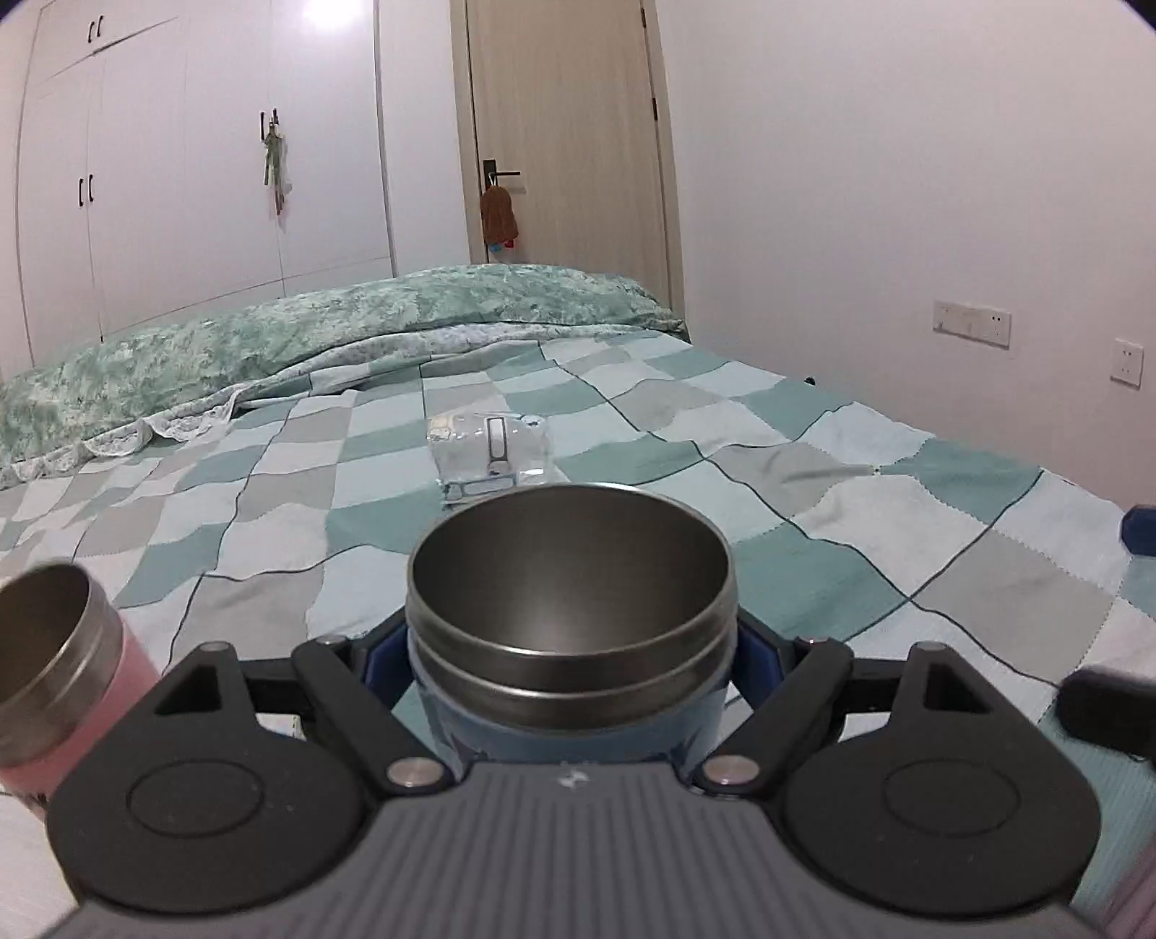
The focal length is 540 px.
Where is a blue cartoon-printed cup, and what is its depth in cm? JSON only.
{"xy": [571, 694], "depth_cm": 9.4}
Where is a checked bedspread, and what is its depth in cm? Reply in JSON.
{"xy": [831, 506], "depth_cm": 32.7}
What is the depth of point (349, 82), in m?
1.494
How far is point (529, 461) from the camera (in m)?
0.397
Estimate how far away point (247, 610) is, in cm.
28.0
